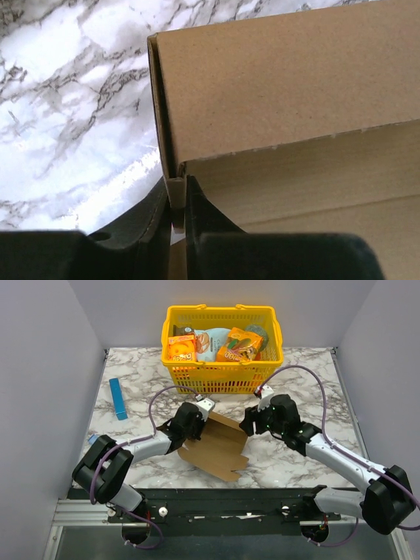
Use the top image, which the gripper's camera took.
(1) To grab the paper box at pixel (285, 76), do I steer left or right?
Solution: right
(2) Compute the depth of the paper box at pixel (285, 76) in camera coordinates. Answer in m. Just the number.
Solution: 0.083
